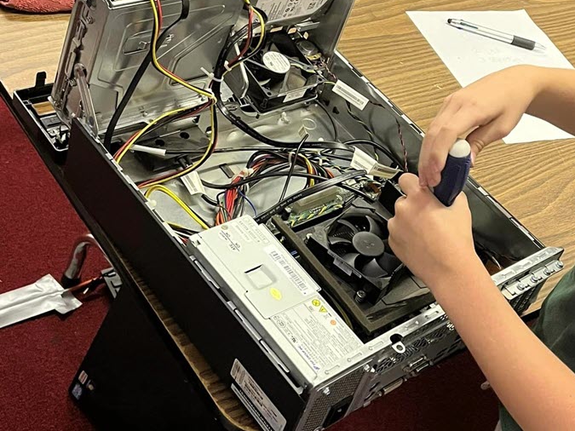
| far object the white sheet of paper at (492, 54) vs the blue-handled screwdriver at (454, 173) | The white sheet of paper |
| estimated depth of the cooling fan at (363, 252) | 116.8 centimetres |
